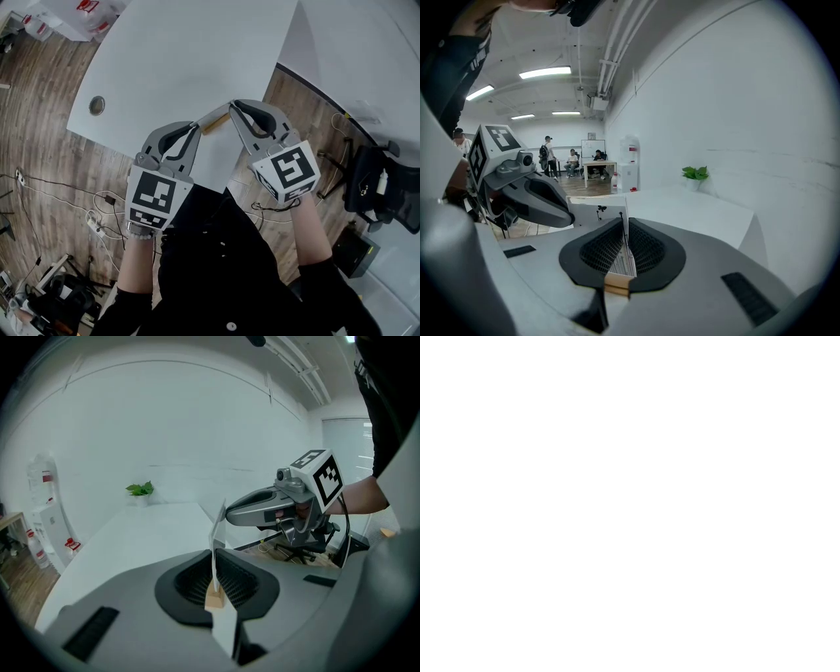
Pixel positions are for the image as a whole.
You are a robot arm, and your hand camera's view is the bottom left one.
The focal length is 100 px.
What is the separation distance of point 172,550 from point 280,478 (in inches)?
13.78

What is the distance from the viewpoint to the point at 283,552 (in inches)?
38.84

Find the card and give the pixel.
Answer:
(218,526)

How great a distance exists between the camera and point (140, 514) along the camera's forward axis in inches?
20.40

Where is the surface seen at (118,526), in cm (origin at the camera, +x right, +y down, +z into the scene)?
(-43.2, 10.7, 37.2)

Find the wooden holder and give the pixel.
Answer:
[214, 599]

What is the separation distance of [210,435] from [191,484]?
1.301ft

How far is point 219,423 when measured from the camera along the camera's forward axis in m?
0.63

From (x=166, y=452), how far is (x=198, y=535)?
22.89 inches

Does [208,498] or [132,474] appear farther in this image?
[208,498]

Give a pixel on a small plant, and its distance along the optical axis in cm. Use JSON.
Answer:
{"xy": [140, 490], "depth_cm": 56.8}

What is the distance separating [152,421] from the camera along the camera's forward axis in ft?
1.65

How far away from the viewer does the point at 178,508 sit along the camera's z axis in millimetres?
649

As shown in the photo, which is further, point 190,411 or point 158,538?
point 190,411

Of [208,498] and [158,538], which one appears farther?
[208,498]

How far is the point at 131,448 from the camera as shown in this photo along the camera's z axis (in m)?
0.52

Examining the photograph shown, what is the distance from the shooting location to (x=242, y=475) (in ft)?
2.73

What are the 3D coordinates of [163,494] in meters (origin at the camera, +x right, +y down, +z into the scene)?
(-0.338, -0.070, 0.690)

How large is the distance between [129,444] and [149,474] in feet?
0.82

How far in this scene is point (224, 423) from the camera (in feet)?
2.12
